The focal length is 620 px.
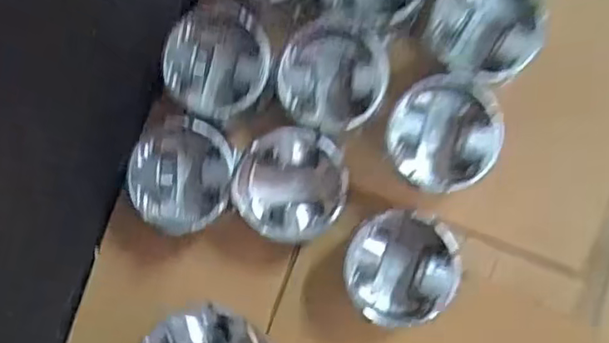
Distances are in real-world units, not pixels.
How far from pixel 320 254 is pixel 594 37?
0.490 m

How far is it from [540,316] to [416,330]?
123 millimetres

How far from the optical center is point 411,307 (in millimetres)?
588

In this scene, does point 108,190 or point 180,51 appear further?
point 108,190

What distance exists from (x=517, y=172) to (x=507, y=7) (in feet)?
0.533

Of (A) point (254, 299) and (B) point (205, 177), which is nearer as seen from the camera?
(B) point (205, 177)

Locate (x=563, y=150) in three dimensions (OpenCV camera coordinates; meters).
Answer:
(0.259, -0.021, 0.620)

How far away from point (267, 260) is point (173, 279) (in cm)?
10.0

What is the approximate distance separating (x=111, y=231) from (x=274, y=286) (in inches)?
7.16

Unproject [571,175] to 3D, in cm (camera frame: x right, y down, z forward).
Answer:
(26.4, 0.4, 61.2)

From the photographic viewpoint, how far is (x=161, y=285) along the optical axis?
0.645 meters

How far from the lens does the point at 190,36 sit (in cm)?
58.8

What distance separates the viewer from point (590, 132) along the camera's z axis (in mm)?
626

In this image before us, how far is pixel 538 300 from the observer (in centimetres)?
61.8

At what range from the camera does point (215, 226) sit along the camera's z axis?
2.101ft

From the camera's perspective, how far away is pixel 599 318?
2.002ft

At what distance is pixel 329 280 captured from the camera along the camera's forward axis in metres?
0.633

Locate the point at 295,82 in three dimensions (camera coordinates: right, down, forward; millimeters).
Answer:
(-8, -84, 585)

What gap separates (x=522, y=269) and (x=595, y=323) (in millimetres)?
86

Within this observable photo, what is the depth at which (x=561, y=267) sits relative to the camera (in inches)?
24.32

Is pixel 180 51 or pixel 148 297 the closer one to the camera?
pixel 180 51
